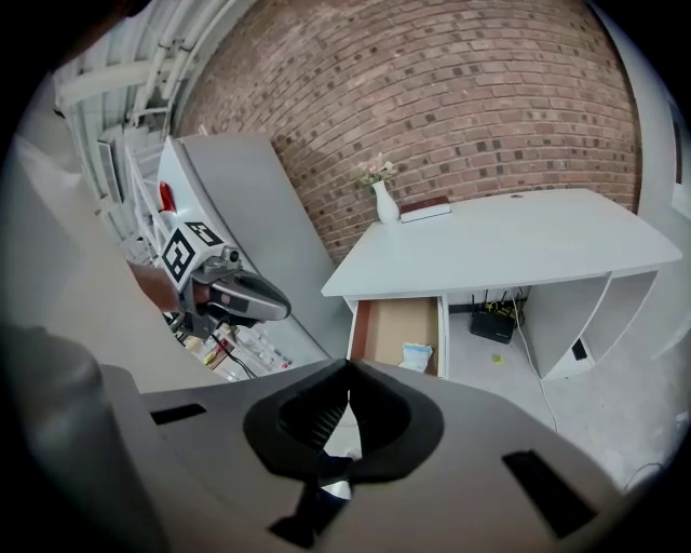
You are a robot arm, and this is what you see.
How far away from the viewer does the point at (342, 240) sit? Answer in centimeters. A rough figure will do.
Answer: About 112 cm.
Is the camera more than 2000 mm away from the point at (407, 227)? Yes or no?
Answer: No.
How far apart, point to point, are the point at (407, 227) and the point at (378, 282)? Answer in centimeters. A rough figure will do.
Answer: About 38 cm.
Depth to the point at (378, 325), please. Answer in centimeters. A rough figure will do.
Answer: About 64 cm.
